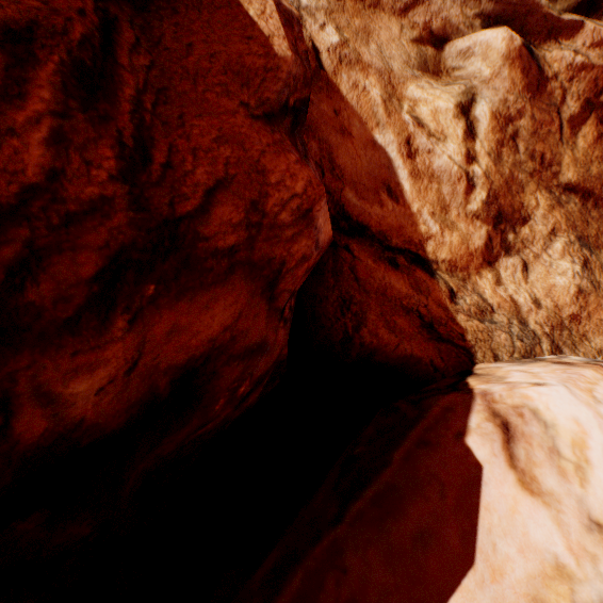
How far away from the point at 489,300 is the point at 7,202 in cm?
818

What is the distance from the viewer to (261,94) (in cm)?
401

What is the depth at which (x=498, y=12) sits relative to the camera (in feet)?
24.3

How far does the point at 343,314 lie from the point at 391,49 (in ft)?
19.1

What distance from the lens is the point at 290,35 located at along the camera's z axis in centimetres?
436

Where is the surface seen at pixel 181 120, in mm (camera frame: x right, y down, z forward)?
(-1144, -1725, 3381)

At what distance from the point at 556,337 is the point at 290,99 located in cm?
773

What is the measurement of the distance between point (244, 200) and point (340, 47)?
5.49 metres

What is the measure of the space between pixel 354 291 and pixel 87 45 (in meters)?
5.05

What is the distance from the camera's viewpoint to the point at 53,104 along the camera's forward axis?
95.5 inches

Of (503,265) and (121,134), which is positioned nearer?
(121,134)

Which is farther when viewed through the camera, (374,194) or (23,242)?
(374,194)

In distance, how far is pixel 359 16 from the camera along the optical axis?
24.1 feet

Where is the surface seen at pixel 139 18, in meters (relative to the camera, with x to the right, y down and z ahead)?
(-1.59, -2.76, 3.51)

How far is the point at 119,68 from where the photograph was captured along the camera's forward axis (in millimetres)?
2963

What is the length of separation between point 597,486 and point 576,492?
0.31 meters

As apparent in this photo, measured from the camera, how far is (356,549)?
3682 mm

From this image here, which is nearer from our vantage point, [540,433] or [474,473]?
[474,473]

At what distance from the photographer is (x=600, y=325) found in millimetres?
7934

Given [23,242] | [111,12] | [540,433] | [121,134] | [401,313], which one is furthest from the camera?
[401,313]

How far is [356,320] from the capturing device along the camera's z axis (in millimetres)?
6634

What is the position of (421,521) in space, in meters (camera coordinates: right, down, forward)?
(1.40, 2.57, 3.83)

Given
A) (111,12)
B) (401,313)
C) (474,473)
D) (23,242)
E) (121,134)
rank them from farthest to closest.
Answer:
1. (401,313)
2. (474,473)
3. (111,12)
4. (121,134)
5. (23,242)
